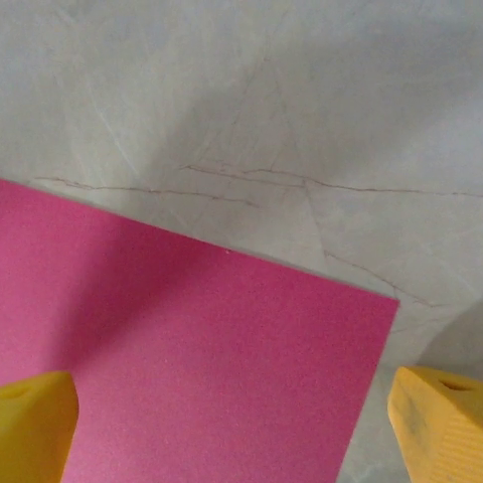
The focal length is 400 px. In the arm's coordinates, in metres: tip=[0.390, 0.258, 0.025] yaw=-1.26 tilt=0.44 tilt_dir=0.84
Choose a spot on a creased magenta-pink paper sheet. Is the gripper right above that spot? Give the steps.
Creased magenta-pink paper sheet: pixel (221, 364)
Spot straight below the gripper: (242, 373)
Gap right in the image ≈ -0.006 m
Gap up in the image ≈ 0.002 m
Image right, in the arm's axes = (cos(yaw), sin(yaw)) = (cos(-1.26), sin(-1.26)) = (0.306, -0.952)
Image up, in the arm's axes = (-sin(yaw), cos(yaw)) = (0.952, 0.306)
Move = gap right × image right + gap up × image up = -0.006 × (0.306, -0.952) + 0.002 × (0.952, 0.306) = (0.000, 0.006) m
New position = tip + move = (0.390, 0.258) + (0.000, 0.006) = (0.390, 0.264) m
Distance to move = √(0.000² + 0.006²) = 0.006 m
Lined up (within 0.02 m)? 0.006 < 0.02, so yes
